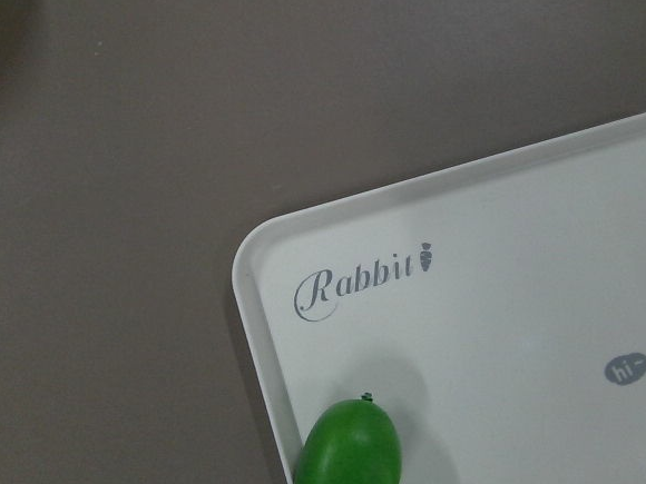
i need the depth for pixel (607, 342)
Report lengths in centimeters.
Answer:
Around 29.7 cm
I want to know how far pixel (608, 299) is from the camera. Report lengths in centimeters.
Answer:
Around 30.2 cm
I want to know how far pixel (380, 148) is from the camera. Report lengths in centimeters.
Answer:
Around 31.9 cm
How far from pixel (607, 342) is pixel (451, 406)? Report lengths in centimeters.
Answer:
Around 10.0 cm
